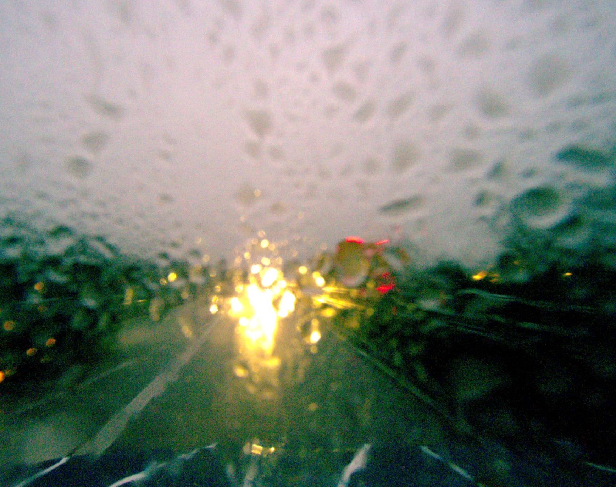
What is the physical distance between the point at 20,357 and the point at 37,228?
6880 cm

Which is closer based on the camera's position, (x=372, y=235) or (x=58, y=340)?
(x=58, y=340)

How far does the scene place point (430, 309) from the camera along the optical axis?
19.8 feet

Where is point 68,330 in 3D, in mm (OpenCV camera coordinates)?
(-5171, 1833, 6097)

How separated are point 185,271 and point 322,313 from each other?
5964cm

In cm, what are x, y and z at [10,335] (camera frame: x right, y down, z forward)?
(-536, 161, 492)

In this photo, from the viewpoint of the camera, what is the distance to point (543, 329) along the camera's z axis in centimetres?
389

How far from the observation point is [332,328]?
33.7 feet

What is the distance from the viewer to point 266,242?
298 centimetres

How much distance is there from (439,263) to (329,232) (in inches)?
845

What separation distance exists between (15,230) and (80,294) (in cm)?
5800

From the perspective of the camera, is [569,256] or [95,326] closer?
[95,326]

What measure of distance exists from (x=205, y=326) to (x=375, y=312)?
6.12 m

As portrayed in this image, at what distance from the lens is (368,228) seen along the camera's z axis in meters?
20.6

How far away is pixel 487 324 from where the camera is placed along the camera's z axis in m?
4.63

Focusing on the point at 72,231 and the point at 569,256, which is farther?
the point at 569,256

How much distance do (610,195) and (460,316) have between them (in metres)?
32.8

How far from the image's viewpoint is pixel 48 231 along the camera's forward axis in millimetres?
59428

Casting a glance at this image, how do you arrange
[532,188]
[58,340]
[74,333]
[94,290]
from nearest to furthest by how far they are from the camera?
1. [58,340]
2. [74,333]
3. [94,290]
4. [532,188]

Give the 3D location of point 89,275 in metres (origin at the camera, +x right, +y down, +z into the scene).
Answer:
(-15.46, 2.13, 20.68)

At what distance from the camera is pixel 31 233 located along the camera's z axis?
2128 inches

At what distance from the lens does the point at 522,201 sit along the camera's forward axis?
46225mm

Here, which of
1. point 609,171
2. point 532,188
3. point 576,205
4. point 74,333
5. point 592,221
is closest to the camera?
point 74,333
